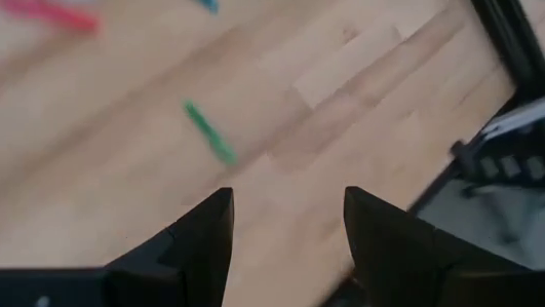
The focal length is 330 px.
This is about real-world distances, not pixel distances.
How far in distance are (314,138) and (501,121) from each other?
0.34 meters

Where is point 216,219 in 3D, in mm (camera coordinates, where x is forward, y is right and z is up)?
(80, -14, -16)

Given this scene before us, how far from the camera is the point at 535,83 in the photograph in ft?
1.86

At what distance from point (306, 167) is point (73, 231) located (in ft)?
0.88

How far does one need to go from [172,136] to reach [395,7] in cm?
36.9

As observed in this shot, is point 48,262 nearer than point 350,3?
Yes

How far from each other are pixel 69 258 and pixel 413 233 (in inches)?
13.67

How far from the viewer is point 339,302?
16.75 inches

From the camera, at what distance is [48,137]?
0.31m

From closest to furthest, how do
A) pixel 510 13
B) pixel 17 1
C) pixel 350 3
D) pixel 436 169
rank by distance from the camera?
pixel 17 1 → pixel 350 3 → pixel 436 169 → pixel 510 13

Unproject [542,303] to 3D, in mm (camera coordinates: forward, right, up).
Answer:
(42, 33, -18)

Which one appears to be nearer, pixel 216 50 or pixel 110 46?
pixel 110 46

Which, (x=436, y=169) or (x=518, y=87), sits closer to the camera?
(x=436, y=169)

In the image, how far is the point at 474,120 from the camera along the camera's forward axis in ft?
1.80

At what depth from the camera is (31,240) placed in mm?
307

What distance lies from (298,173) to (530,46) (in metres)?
0.50

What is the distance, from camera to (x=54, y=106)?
31.5cm

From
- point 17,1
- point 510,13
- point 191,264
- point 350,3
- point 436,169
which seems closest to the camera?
point 191,264

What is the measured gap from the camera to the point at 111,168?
0.33 metres

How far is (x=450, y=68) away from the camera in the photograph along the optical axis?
52.6 centimetres

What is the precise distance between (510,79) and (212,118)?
533mm

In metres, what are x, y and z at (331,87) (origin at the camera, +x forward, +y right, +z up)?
(0.439, 0.076, 0.086)

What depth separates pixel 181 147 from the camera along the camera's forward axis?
1.188ft
